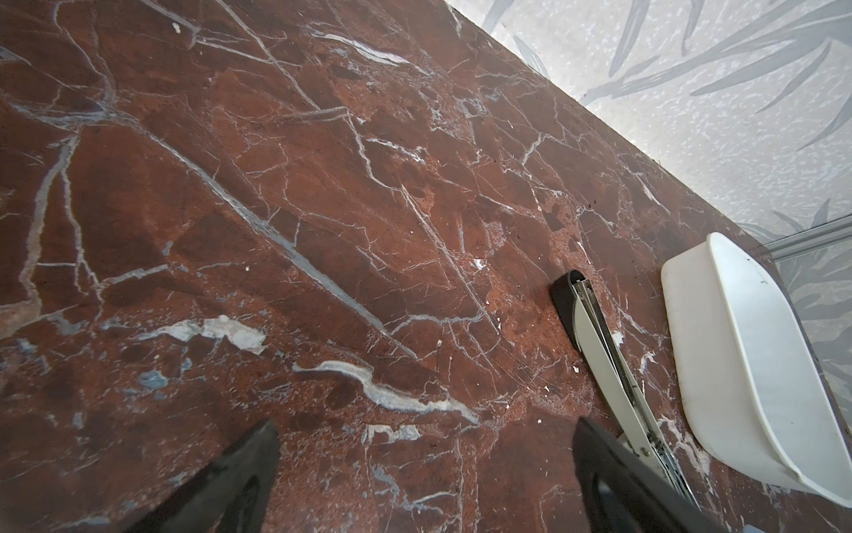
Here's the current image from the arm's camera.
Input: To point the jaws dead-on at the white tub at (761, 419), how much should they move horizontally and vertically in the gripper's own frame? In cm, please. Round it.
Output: right by 29 and down by 13
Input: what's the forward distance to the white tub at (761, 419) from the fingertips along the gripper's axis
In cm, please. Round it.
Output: 11
